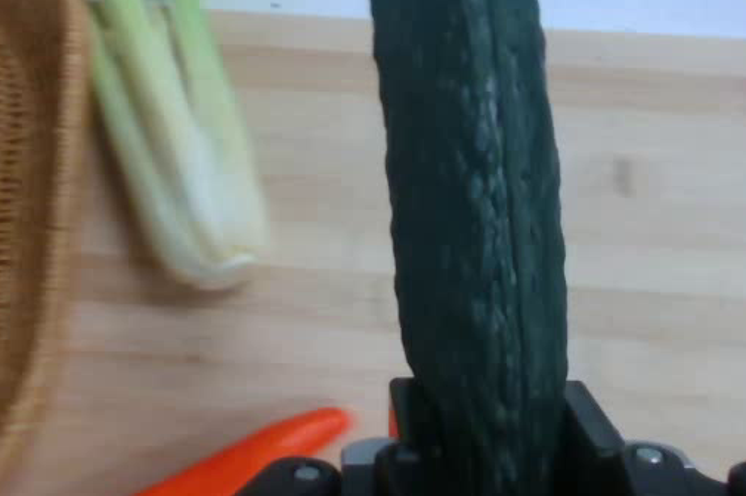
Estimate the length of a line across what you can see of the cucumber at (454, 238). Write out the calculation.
Real size ≈ 2.9 cm
Edge pixels: (393, 244), (560, 229)
Apparent size = √((560 − 393)² + (244 − 229)²) = 168 px
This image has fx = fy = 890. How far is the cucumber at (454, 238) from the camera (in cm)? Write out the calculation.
Depth = focal length × real size / apparent size = 890 × 2.9 / 168 = 15.4 cm
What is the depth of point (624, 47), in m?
0.47
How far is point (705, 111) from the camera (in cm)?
45.9
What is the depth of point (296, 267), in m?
0.43
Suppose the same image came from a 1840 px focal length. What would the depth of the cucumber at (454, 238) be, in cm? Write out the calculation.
Depth = focal length × real size / apparent size = 1840 × 2.9 / 168 = 31.8 cm
